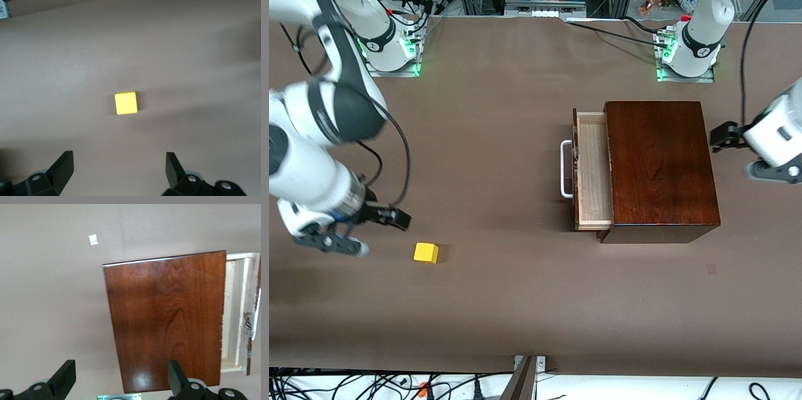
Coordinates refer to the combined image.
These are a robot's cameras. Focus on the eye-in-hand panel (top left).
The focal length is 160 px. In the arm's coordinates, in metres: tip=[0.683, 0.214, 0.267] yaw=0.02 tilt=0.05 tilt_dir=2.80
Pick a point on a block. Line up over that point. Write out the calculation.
Block: at (125, 102)
Where the gripper would land: (130, 114)
Error right in the picture ≈ -0.011 m
Error up in the picture ≈ 0.029 m
Picture right, in the arm's axes = (cos(yaw), sin(yaw)) = (cos(0.02), sin(0.02)) = (1.000, 0.020)
Picture up, in the arm's axes = (-sin(yaw), cos(yaw)) = (-0.020, 1.000)
Move = error right × picture right + error up × picture up = -0.011 × (1.000, 0.020) + 0.029 × (-0.020, 1.000) = (-0.012, 0.029) m
Target = tip + move = (0.683, 0.214) + (-0.012, 0.029) = (0.671, 0.243) m
Length of the move = √((-0.012)² + 0.029²) = 0.031 m
Already lined up (within 0.02 m)? 0.031 ≥ 0.02, so no
